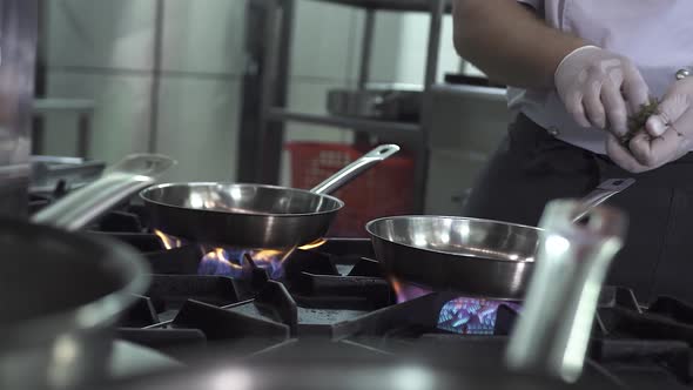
- What width must the gripper clear to close on the white latex glove located at (600, 88)?
- around 11cm
- What distance is there between the white latex glove located at (600, 88) and the long metal handle located at (565, 291)?
- around 83cm
- Who is nearer to the camera, the long metal handle located at (565, 291) or the white latex glove located at (600, 88)?
- the long metal handle
